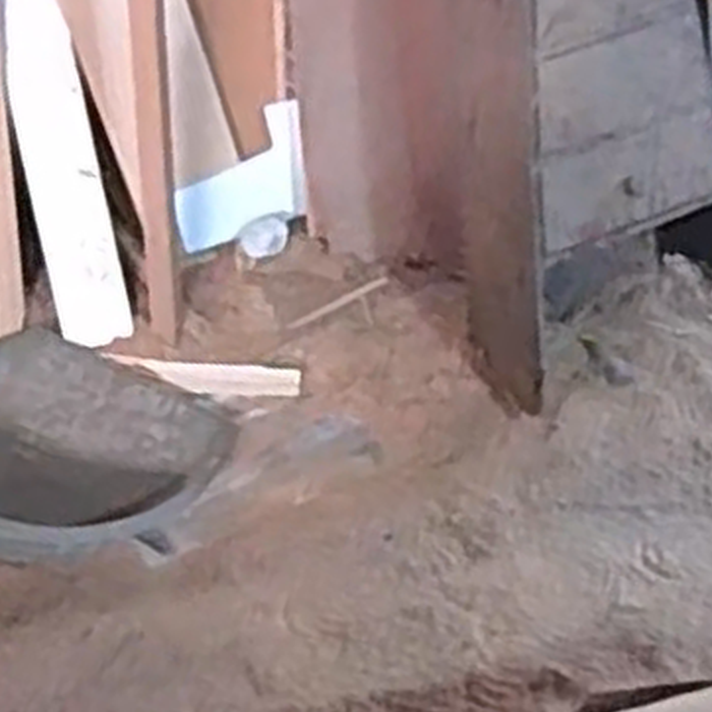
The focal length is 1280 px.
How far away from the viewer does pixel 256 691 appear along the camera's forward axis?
1.619 metres

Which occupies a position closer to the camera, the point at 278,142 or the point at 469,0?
the point at 469,0

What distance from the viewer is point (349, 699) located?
63.39 inches

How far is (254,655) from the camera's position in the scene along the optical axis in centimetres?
165.3

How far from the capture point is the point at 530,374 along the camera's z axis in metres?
1.817

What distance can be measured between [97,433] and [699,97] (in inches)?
38.13

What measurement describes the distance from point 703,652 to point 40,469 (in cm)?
93.6

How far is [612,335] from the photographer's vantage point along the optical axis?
1971 mm

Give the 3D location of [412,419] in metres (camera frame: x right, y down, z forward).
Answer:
(0.082, 0.093, 1.854)

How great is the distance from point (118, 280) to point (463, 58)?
0.602 m

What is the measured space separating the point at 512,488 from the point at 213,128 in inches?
28.21

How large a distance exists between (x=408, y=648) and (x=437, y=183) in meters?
0.715

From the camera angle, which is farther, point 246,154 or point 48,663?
point 246,154

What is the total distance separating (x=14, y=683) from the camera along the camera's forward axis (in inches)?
64.45

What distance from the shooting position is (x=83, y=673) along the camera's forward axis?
1.649 m

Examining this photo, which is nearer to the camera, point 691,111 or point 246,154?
point 691,111

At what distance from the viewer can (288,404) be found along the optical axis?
6.182 feet

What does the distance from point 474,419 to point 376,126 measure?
1.672 ft

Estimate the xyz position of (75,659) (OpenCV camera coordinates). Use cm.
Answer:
(-36.8, 39.9, 165.6)

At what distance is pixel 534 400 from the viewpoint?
6.055 feet

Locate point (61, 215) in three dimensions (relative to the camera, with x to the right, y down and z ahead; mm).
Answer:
(-437, -208, 1923)
